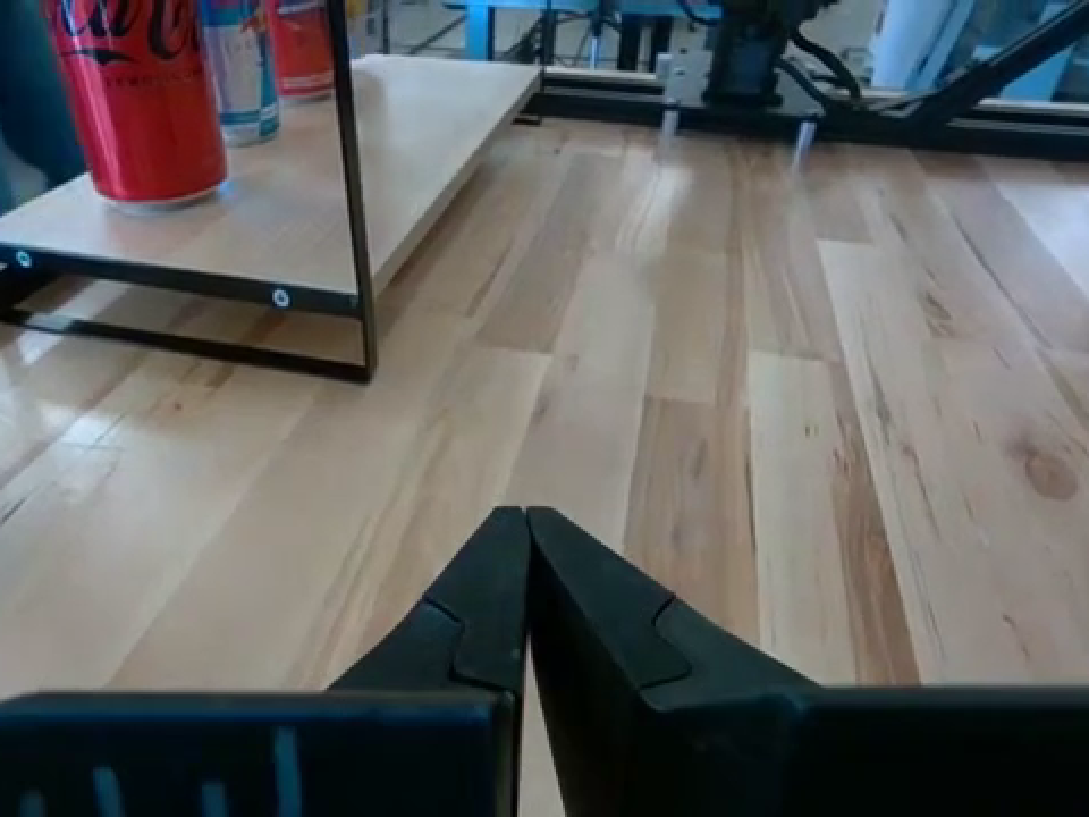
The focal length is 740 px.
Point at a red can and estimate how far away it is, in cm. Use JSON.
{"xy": [125, 41], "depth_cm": 30.9}
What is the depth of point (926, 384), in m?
0.325
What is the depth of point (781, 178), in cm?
53.2
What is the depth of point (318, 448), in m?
0.290
